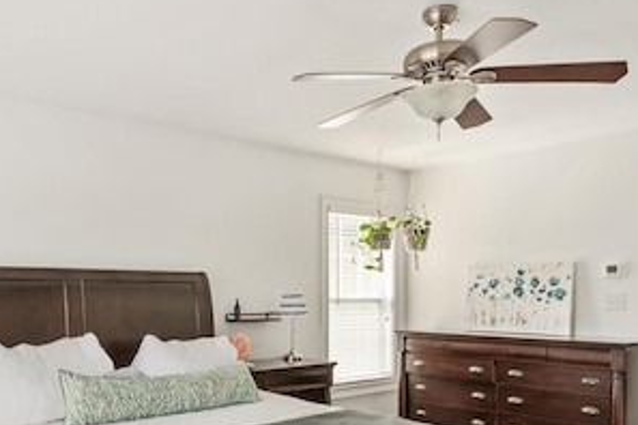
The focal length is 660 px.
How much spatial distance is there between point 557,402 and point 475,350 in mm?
645

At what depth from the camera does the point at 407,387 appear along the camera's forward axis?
18.2ft

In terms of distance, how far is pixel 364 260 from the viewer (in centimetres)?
592

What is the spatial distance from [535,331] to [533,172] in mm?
1246

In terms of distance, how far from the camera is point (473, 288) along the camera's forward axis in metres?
5.79

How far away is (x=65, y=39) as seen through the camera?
2908 millimetres

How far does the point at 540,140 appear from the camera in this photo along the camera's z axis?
17.8 ft

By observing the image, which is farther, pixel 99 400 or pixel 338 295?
pixel 338 295

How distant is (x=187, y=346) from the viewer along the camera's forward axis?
3.71m

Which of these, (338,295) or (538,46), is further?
(338,295)

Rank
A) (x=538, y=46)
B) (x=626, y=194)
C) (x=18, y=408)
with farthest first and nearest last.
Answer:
(x=626, y=194)
(x=538, y=46)
(x=18, y=408)

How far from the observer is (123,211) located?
412cm

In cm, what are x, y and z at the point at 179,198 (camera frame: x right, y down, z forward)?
(-97, -10, 447)

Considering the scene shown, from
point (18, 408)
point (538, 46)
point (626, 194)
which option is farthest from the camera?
point (626, 194)

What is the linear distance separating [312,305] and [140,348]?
1.91m

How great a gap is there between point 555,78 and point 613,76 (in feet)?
0.63

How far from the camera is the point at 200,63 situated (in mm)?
3324

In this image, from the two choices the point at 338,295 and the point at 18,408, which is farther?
the point at 338,295

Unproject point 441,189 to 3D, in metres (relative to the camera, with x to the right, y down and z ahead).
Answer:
(1.02, -0.17, 6.21)

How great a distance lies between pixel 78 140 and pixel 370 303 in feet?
10.00

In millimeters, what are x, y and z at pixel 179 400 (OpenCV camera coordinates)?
(-693, 935, 3119)

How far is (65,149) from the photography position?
3.85 meters

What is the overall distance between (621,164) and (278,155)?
240 cm
